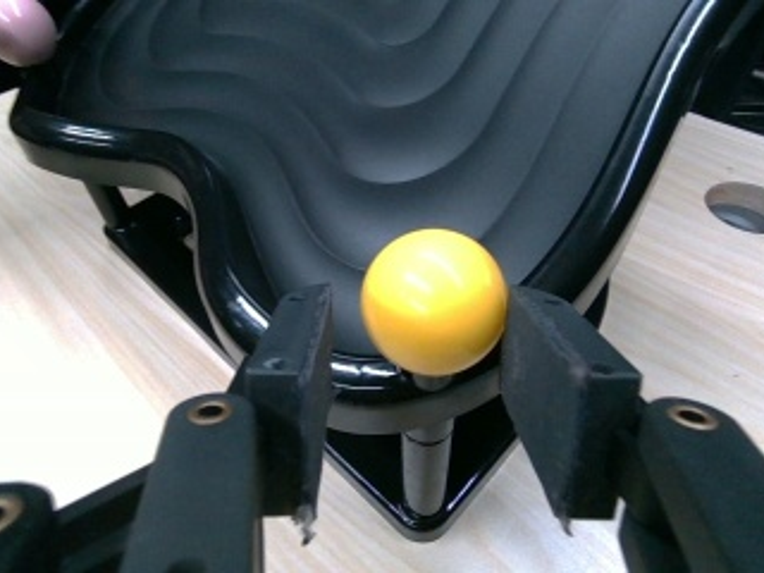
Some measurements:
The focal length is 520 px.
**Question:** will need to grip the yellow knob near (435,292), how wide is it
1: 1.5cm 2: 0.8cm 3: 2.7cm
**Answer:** 3

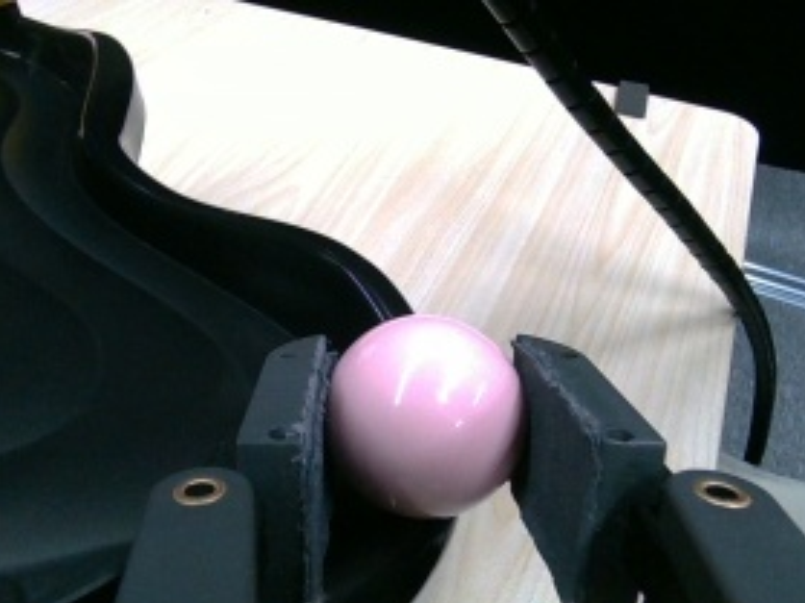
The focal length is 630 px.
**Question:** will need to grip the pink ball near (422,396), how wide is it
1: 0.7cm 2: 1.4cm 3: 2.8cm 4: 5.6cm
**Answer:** 3

